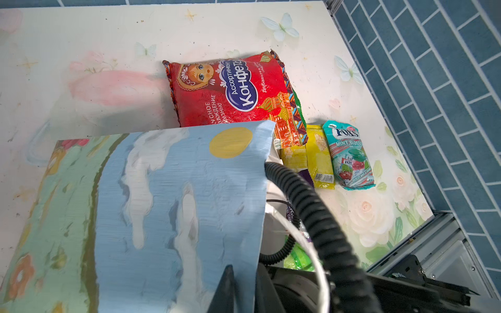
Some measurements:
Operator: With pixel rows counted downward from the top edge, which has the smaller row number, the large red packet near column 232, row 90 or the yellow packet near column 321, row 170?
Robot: the large red packet
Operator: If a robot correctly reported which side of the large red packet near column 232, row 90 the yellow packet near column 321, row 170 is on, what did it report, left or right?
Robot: right
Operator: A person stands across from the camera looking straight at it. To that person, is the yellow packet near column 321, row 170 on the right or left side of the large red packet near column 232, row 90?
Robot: left
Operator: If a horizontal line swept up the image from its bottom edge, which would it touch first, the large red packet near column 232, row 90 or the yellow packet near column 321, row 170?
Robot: the yellow packet
